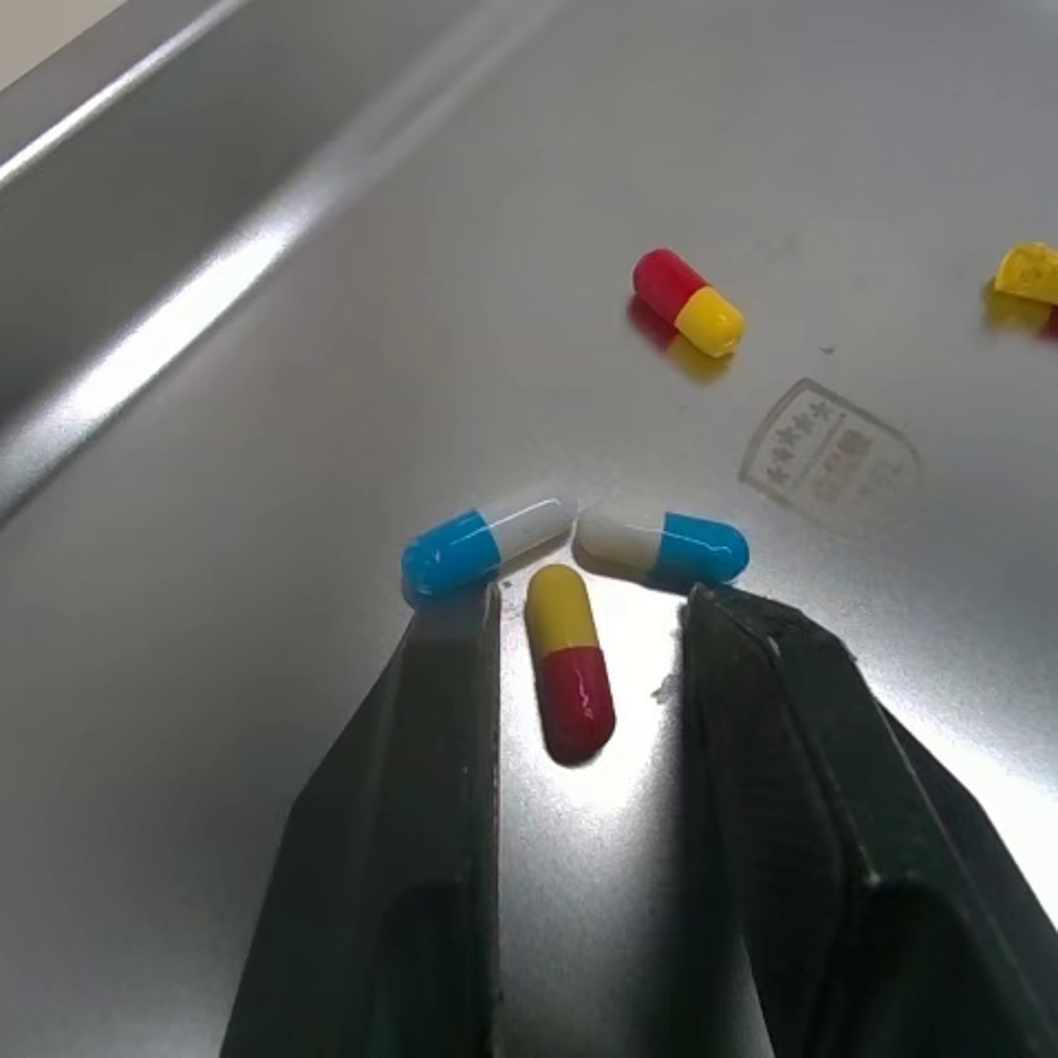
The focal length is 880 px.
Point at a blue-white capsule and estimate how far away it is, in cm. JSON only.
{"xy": [668, 549], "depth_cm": 10.5}
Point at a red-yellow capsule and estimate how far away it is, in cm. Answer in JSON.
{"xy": [576, 699], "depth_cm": 9.6}
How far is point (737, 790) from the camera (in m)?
0.079
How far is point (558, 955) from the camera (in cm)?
8.9
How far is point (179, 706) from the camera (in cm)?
9.9
